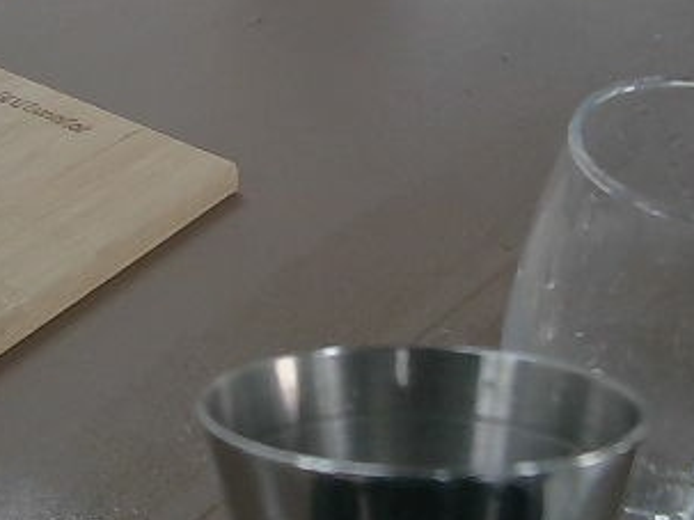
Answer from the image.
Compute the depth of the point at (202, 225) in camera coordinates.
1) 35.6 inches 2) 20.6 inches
2
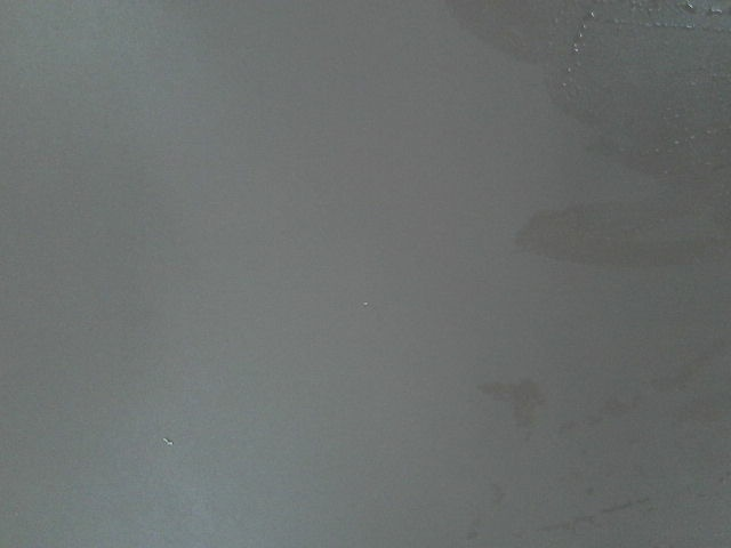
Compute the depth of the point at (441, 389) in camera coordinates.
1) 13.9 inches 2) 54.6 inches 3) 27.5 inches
1
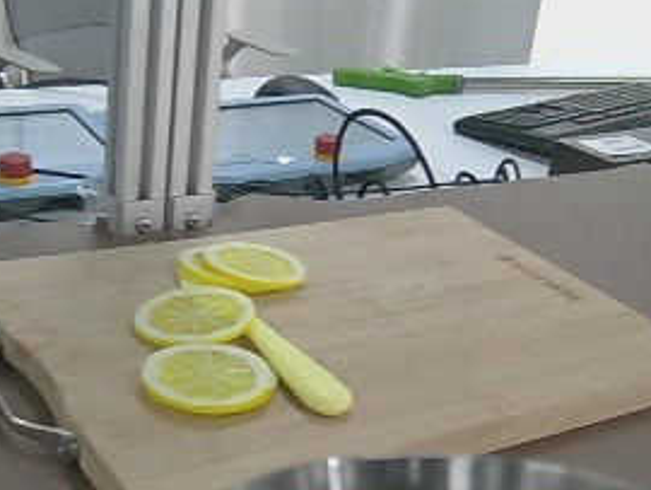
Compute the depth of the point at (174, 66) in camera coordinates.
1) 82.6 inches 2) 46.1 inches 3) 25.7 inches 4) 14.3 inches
3
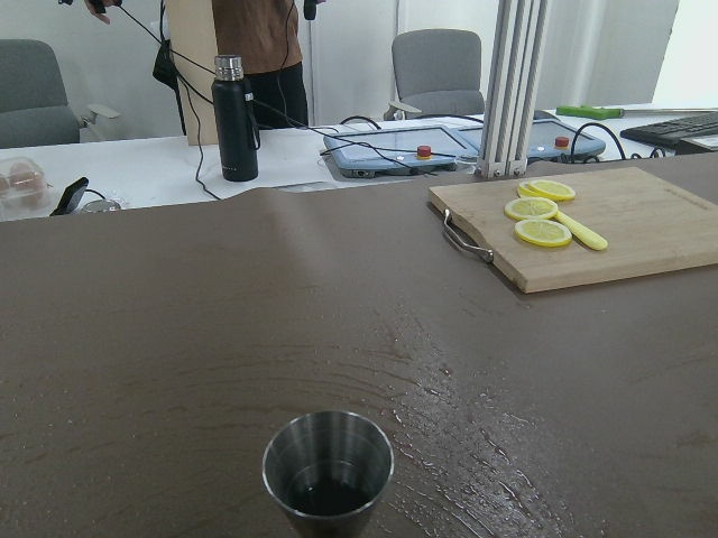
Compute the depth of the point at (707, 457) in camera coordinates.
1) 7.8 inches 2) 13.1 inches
2
